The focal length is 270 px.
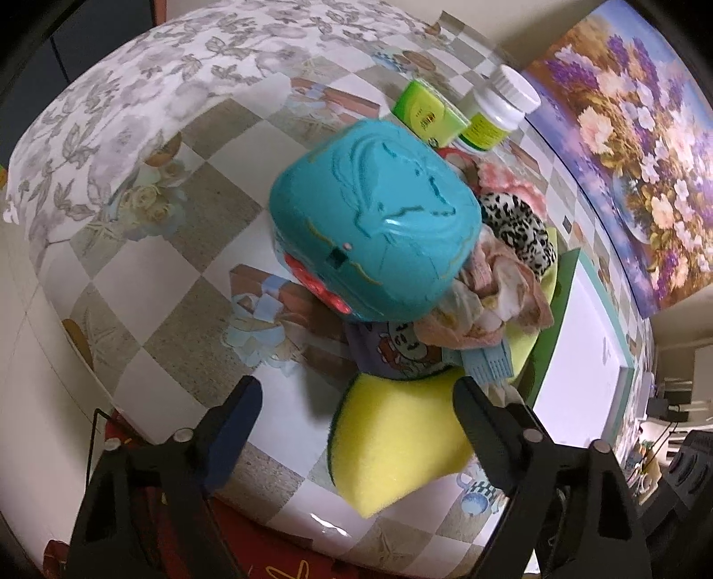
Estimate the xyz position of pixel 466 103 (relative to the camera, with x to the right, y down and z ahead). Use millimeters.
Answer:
(103, -188, 187)

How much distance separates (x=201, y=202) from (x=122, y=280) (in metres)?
0.078

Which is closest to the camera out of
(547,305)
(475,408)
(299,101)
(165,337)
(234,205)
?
(475,408)

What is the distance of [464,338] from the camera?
12.0 cm

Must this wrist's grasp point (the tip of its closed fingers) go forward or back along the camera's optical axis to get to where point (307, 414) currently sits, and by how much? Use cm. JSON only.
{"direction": "forward", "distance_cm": 2.9}

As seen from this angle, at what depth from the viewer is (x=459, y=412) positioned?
3.87 inches

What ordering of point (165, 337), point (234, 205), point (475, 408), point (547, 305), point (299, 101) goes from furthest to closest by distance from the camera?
point (299, 101) → point (234, 205) → point (165, 337) → point (547, 305) → point (475, 408)

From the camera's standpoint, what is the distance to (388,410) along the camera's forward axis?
0.100 m

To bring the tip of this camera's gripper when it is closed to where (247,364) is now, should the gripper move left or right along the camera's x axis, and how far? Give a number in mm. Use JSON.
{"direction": "left", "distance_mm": 65}

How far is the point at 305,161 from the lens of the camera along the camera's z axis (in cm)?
9.3

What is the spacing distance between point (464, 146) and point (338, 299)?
217 mm

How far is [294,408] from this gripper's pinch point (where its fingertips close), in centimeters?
5.4

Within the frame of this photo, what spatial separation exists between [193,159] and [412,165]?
165 millimetres

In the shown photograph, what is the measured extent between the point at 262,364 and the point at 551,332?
24.5 cm

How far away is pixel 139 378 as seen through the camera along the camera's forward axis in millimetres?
128

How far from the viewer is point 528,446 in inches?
2.43

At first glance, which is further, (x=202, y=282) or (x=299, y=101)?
(x=299, y=101)

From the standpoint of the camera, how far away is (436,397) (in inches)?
4.51

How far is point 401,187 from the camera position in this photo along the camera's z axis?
0.324 ft

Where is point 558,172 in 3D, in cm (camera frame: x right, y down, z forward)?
(31.5, -20.7, 29.9)

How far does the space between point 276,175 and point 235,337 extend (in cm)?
11.6

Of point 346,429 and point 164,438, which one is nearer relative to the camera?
point 346,429

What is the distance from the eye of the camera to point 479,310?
0.374 feet

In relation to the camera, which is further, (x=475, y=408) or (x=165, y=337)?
(x=165, y=337)

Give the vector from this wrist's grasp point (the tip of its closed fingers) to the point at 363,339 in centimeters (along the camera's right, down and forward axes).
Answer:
(0.5, -1.4, 3.8)

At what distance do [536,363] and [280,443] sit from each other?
220 mm

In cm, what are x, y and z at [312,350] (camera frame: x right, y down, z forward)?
(-2.7, 2.8, 16.7)
